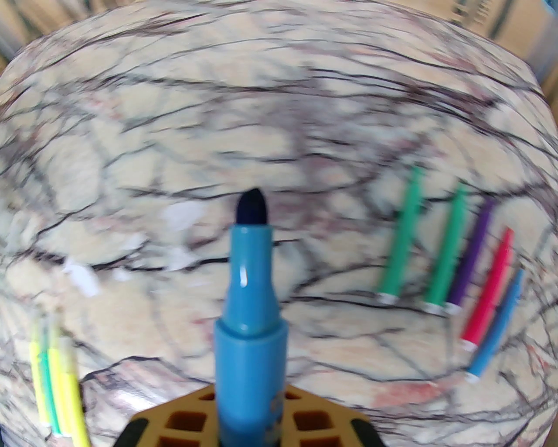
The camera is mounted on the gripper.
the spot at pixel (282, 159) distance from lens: 241 millimeters
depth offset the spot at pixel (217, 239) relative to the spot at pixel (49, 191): -38 millimeters
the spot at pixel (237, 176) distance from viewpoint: 241 millimeters
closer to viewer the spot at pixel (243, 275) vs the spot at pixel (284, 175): The spot at pixel (243, 275)
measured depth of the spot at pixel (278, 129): 249 millimeters
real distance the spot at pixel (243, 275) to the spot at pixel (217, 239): 176 millimeters
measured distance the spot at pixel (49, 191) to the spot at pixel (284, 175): 255 millimeters
